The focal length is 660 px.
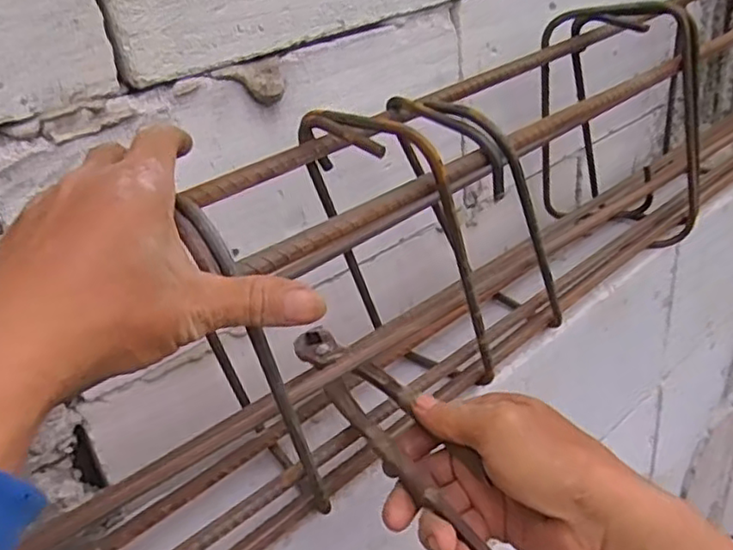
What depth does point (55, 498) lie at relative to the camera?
1.546ft

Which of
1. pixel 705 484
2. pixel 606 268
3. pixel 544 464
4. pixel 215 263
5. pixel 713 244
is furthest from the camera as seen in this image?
pixel 705 484

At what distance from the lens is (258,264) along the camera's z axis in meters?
0.320

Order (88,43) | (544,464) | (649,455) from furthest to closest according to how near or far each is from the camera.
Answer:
(649,455) → (88,43) → (544,464)

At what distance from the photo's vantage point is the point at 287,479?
406 millimetres

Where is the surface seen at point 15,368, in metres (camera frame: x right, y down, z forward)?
(-0.112, 0.030, 0.211)

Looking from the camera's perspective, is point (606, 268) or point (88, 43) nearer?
point (88, 43)

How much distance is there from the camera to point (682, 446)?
0.930 meters

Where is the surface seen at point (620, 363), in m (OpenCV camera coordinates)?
(0.270, 0.094, 0.694)

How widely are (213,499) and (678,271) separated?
1.761ft

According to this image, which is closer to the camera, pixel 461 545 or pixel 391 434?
pixel 461 545

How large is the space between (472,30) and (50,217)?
0.431 metres

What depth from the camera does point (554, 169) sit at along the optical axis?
0.726 meters

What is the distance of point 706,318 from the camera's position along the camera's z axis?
826 millimetres

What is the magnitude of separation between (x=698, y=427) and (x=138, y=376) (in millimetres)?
824

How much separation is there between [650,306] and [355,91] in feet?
1.316

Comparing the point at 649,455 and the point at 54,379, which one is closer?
the point at 54,379

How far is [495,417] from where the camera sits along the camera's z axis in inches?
13.38

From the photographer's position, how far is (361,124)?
389 mm

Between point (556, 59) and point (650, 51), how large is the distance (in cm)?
20.8

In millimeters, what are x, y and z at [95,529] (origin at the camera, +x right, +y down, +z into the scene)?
(-205, 193, 500)

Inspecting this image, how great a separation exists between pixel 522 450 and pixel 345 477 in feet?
0.539

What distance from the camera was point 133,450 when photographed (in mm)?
497
